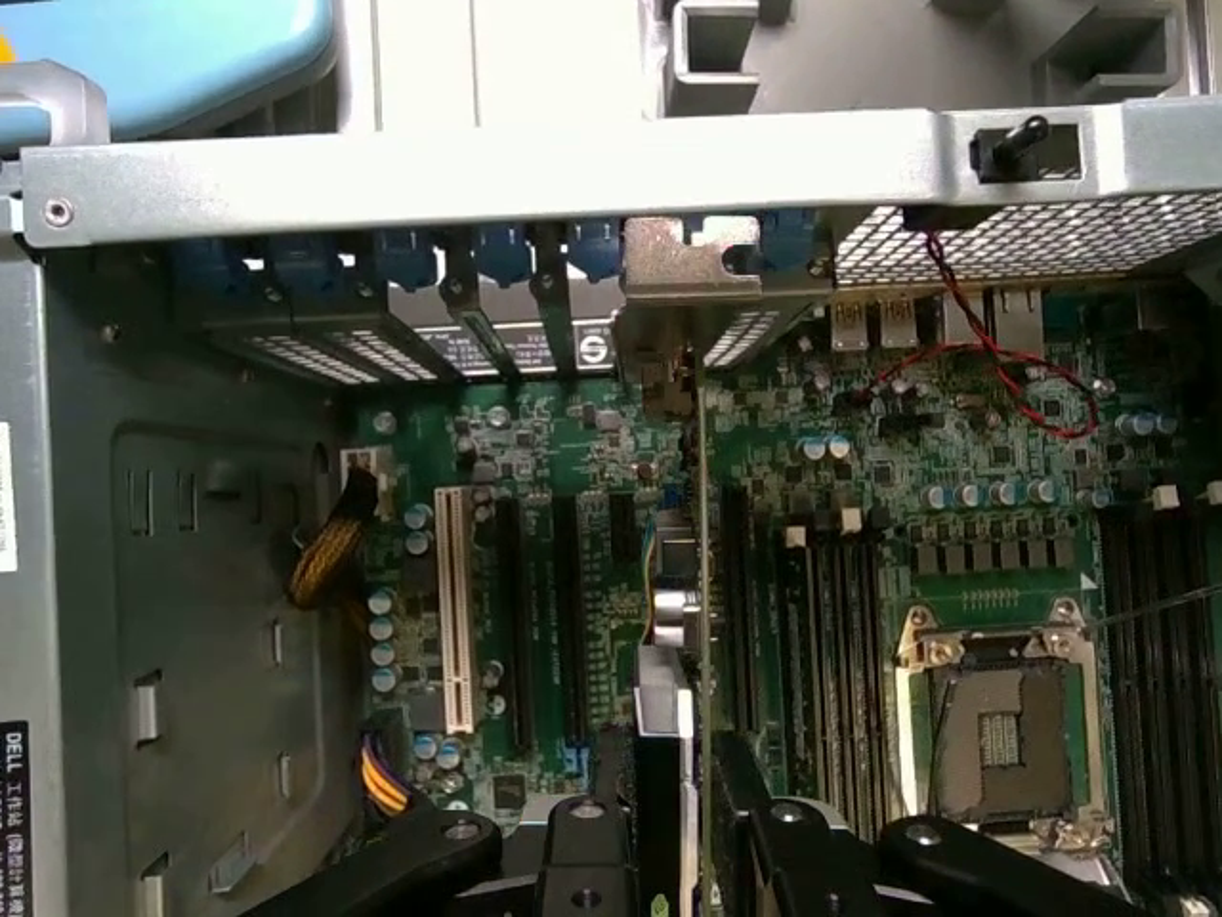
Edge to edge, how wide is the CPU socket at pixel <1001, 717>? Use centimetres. Maybe 7.6 cm.
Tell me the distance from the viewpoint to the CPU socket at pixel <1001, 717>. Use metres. 0.277 m or so.
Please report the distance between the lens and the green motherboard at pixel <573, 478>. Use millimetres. It's 277 mm away.
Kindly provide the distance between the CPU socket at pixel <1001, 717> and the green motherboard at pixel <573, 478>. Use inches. That's roughly 7.2 in.
